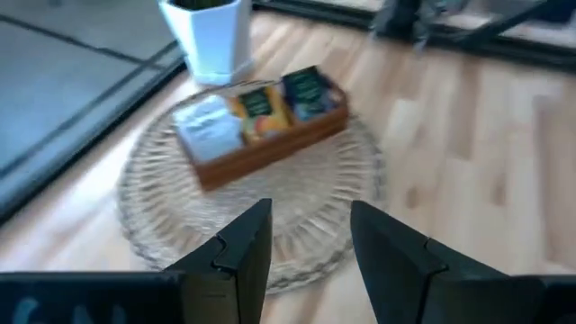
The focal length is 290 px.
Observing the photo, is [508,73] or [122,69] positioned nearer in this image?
[508,73]

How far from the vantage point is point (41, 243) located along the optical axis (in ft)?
1.17

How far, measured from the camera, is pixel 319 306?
0.31m

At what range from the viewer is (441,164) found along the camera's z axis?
0.42 metres

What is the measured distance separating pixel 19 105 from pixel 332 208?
2.41m

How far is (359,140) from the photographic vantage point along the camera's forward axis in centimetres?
45.2

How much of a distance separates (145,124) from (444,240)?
18.73 inches

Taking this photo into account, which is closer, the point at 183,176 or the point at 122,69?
the point at 183,176

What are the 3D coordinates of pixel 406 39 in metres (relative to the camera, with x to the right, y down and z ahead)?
(0.254, -0.272, 0.631)

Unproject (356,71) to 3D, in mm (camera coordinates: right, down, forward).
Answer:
(131, -182, 571)

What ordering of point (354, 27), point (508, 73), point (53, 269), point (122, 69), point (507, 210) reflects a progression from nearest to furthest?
point (53, 269), point (507, 210), point (508, 73), point (354, 27), point (122, 69)

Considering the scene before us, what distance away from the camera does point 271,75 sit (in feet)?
1.86

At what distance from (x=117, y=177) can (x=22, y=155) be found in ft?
5.75

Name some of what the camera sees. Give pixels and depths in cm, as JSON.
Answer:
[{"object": "wicker mat", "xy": [154, 211], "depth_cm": 37.9}, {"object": "wooden box", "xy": [236, 164], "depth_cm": 38.8}]

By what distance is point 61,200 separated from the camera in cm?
39.4

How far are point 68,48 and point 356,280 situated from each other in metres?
2.92

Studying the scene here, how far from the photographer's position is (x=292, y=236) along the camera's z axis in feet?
1.16

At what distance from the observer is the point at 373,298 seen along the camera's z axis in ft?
0.28
